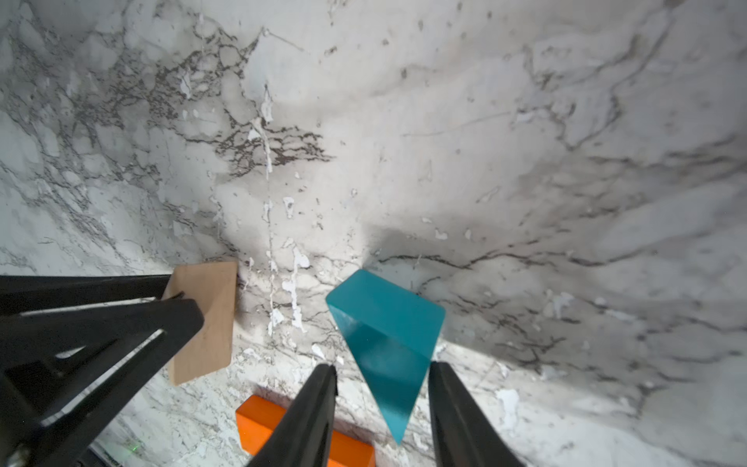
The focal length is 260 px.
Robot, how far up or down in your own frame do you need to shift to line up with the teal triangle at 383,336 in cm? A rough figure will do. Just the number. Use signs: + is up.
2
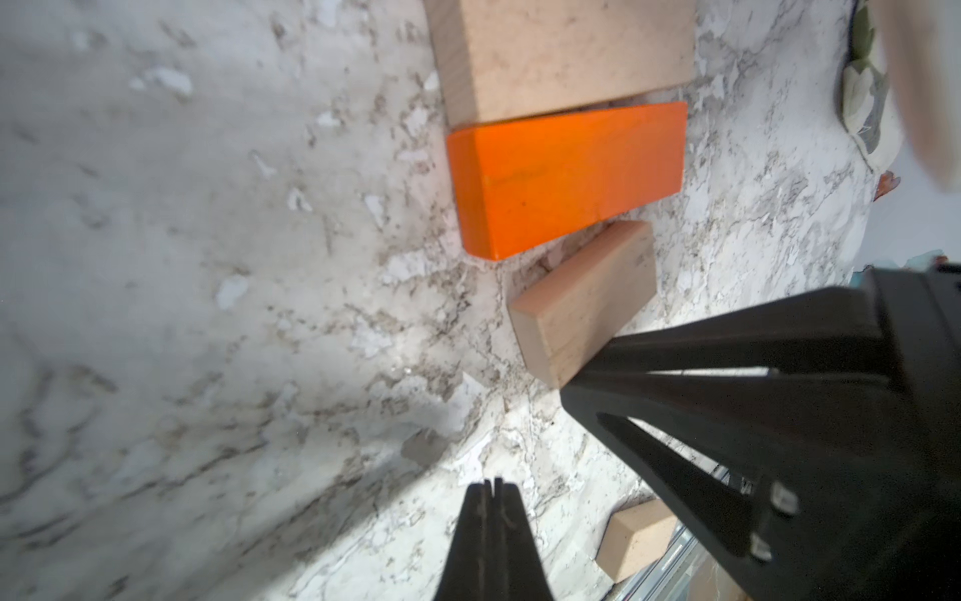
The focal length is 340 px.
Robot, how far up or down in your own frame do you need to shift to line up with the big tan block at 562,52 in cm? A rough figure will do. Just the number. Use signs: + is up.
10
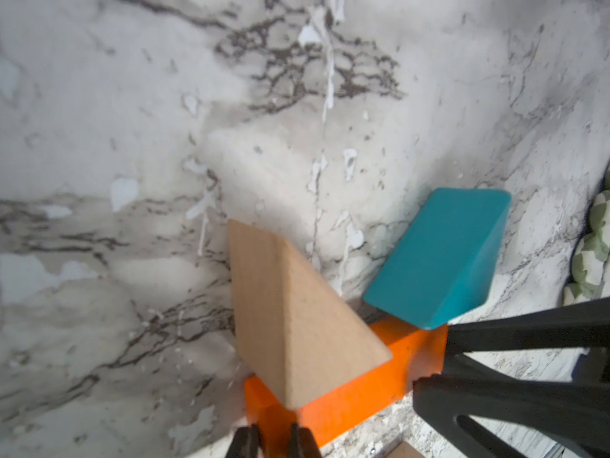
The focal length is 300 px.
Robot, how far up or down in your own frame do you need to shift to line up with the tan triangle at 292,316 in cm? A rough figure will do. Just the number. Positive means up.
5
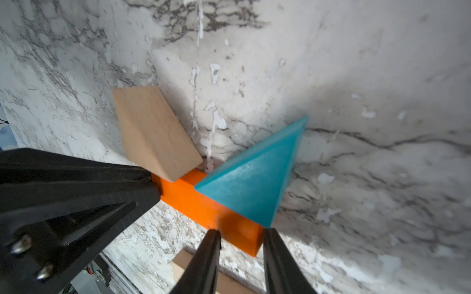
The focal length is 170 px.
Robot, how far up or down in your own frame do you need to shift to line up with the teal triangle at 252,178 in cm? A rough figure will do. Just the number. Positive means up.
5
